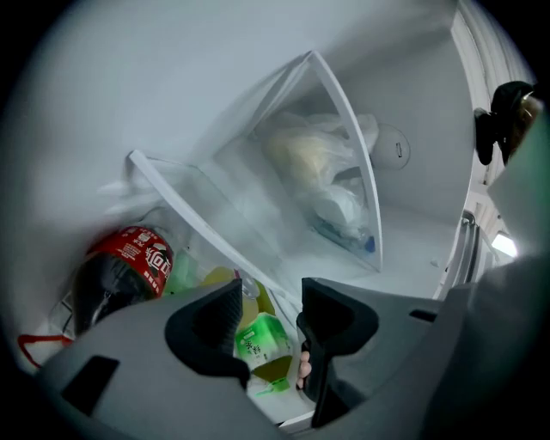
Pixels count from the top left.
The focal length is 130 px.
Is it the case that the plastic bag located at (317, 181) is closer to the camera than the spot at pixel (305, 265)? Yes
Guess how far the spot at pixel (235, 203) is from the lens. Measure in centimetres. ~35 centimetres
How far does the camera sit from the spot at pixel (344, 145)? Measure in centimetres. ~23 centimetres
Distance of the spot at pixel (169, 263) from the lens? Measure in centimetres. ~16 centimetres
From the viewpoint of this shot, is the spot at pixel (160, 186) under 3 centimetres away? No
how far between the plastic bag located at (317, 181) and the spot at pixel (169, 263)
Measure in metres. ~0.30 metres
